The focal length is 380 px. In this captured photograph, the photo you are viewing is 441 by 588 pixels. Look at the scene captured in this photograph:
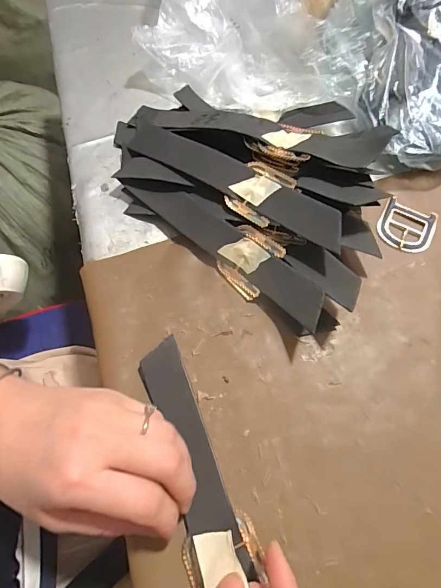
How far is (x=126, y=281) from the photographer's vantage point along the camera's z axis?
0.334 meters

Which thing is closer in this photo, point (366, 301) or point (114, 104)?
point (366, 301)

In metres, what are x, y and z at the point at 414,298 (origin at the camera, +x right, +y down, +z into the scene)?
(0.168, 0.002, 0.323)

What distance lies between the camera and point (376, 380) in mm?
304

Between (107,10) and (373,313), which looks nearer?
(373,313)

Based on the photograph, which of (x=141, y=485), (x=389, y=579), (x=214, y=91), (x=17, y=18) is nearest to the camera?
(x=141, y=485)

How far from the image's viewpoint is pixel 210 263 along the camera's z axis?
0.334 metres

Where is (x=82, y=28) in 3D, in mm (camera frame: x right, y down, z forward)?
(-178, -347, 470)

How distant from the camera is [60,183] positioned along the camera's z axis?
77.1cm

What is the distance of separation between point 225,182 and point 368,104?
16.7 centimetres

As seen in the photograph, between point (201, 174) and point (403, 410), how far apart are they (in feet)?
0.826

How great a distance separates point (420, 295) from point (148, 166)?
271 millimetres

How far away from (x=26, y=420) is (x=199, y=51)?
0.380m

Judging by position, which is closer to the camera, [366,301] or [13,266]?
[366,301]

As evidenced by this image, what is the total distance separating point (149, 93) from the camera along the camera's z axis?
1.374ft

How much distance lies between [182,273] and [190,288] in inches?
0.63

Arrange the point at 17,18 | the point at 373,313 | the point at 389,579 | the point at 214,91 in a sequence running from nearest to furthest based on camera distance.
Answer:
the point at 389,579 → the point at 373,313 → the point at 214,91 → the point at 17,18

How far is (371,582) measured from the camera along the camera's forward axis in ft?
0.841

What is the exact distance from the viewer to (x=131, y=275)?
0.337 m

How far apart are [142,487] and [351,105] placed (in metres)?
0.369

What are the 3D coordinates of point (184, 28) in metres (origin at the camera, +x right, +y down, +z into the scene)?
(-0.039, -0.296, 0.397)

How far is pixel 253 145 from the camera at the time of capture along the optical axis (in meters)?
0.317

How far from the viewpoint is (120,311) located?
0.322 m
